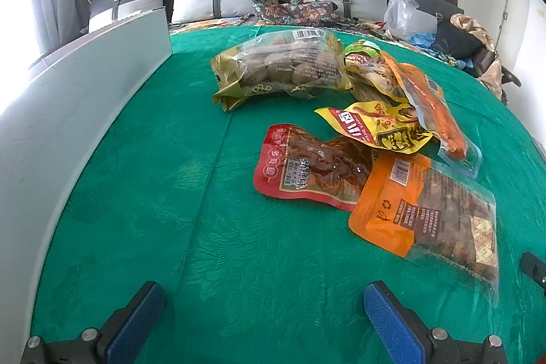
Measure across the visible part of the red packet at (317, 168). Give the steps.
Physical size ~ 7.4 cm
Endpoints: (259, 155), (367, 180)
Apparent size = sqrt((367 - 259)**2 + (180 - 155)**2) = 111 px
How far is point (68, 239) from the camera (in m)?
0.130
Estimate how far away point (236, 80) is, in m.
0.180
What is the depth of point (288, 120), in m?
0.194
